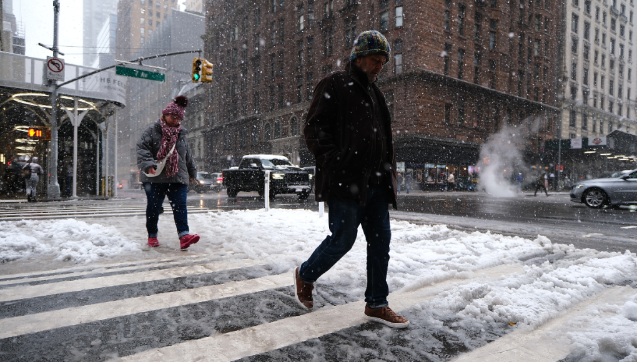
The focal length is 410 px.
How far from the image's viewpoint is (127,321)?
258cm

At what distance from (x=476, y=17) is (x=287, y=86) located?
65.7 feet

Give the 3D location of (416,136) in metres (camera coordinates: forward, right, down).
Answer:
(32.19, 7.71, -3.47)

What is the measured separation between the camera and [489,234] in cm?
618

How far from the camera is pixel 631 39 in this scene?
64.1 meters

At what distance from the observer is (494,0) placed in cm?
3875

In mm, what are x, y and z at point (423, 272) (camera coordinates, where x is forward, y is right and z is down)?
(3729, 961, 836)

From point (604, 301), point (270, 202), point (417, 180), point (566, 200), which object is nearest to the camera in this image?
point (604, 301)

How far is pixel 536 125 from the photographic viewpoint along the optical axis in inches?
1736

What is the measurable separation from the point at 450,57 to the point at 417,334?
36.4m

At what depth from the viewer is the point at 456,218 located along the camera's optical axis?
9523mm

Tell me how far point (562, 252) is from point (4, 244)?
6723 millimetres

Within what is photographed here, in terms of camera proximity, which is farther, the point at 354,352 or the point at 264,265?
the point at 264,265

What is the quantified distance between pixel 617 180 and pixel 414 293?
13.5 m

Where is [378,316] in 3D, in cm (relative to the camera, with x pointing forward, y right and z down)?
(257, 38, 86)

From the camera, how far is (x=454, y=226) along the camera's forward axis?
7746mm

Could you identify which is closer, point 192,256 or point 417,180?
point 192,256

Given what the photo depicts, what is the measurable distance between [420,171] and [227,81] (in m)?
32.0

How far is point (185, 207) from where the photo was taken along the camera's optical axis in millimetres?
4996

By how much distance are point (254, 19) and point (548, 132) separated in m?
36.7

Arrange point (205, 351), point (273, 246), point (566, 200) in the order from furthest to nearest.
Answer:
point (566, 200) → point (273, 246) → point (205, 351)

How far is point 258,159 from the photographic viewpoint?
17719 mm

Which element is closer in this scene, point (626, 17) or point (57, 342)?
point (57, 342)
